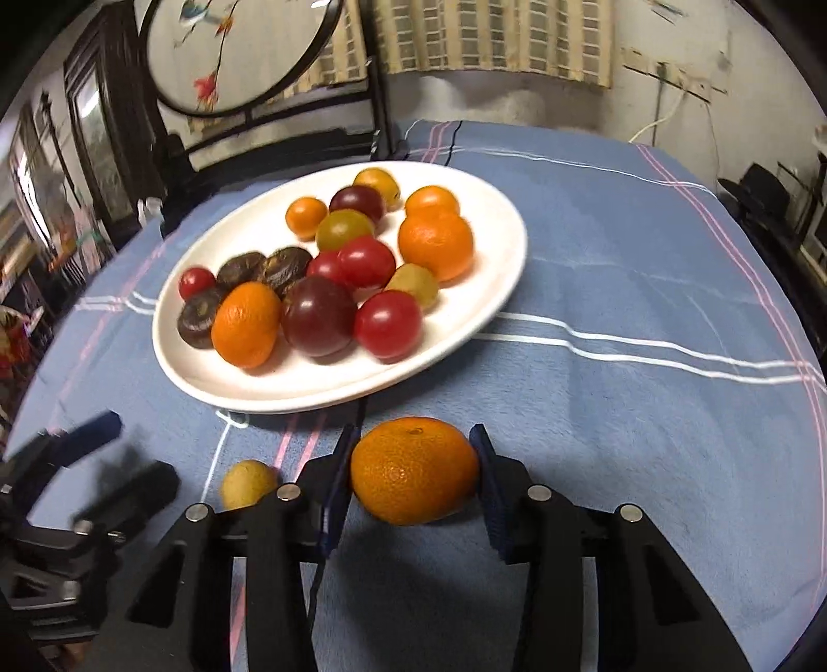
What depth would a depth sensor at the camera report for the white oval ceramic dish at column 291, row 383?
Roughly 151 millimeters.

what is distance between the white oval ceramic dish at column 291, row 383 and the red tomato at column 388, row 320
Roughly 61 millimeters.

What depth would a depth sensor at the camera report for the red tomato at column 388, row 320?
134 millimeters or so.

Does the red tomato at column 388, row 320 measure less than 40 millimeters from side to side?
Yes.

